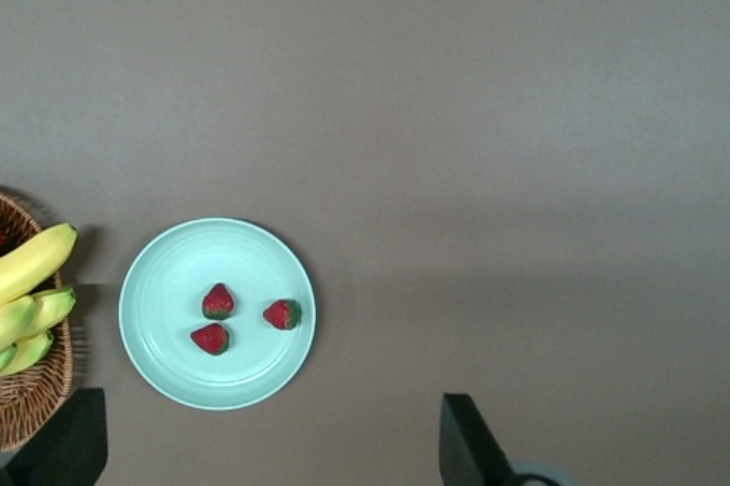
Operator: Project the fingertip-to-plate seen at <166, 270> vector onto the approach axis: how long is it?
(A) 42 cm
(B) 74 cm
(C) 24 cm
(D) 14 cm
Robot: A
